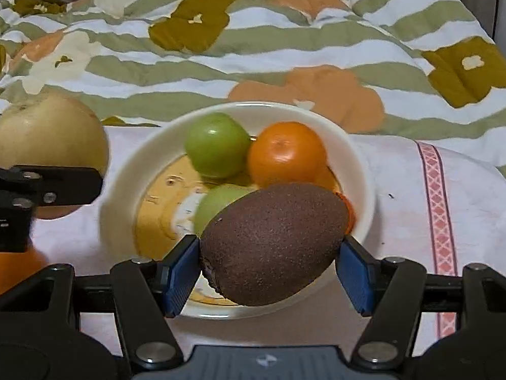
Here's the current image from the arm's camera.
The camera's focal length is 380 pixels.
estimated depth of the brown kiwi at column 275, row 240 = 5in
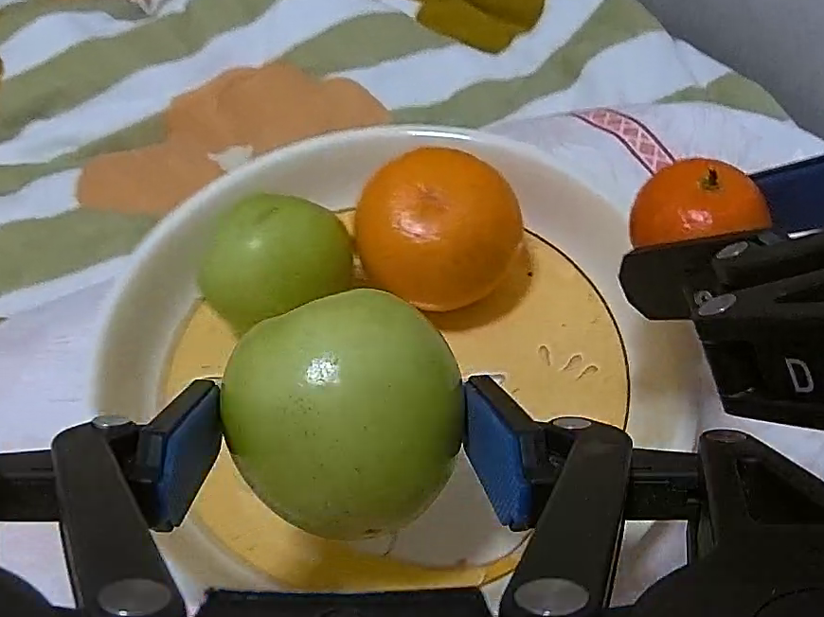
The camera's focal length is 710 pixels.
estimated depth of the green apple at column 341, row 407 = 5in
